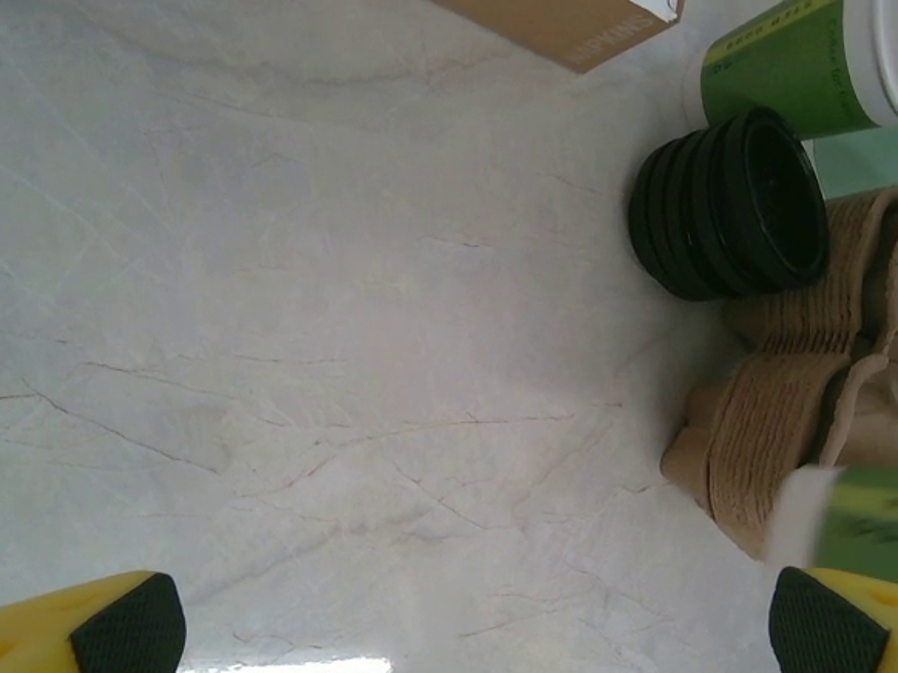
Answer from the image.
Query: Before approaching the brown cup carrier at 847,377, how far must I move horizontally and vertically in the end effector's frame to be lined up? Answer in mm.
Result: Shift 180mm right and 56mm down.
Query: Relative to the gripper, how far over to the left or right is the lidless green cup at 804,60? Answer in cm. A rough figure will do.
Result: Approximately 16cm right.
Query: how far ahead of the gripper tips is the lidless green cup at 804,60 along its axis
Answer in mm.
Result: 261mm along the approach axis.
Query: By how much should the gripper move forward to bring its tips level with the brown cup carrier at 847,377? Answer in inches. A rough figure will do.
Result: I'd say 7in.
